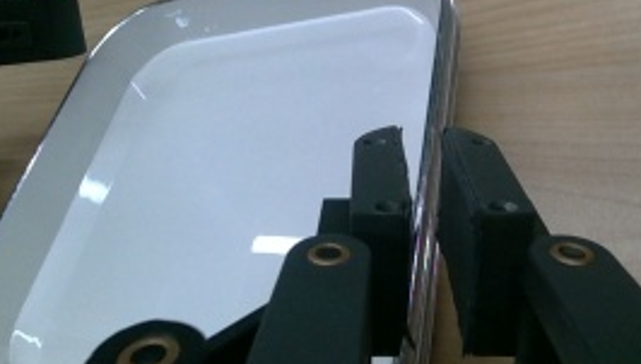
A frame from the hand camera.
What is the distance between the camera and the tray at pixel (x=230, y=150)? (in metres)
about 0.196 metres
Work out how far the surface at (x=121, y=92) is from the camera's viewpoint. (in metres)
about 0.233 metres
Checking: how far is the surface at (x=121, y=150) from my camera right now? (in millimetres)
about 222 millimetres
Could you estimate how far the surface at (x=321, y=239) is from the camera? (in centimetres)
about 7.5 centimetres
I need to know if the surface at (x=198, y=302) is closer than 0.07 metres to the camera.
nope
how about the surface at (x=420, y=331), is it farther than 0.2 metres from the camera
nope
